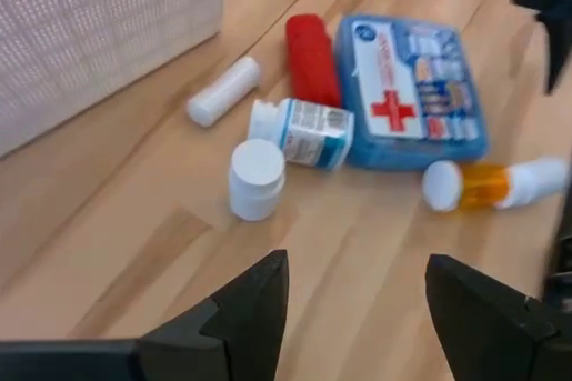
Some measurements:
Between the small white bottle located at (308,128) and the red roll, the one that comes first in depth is the small white bottle.
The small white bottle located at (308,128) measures 5 centimeters across.
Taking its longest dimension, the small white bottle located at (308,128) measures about 9 centimeters.
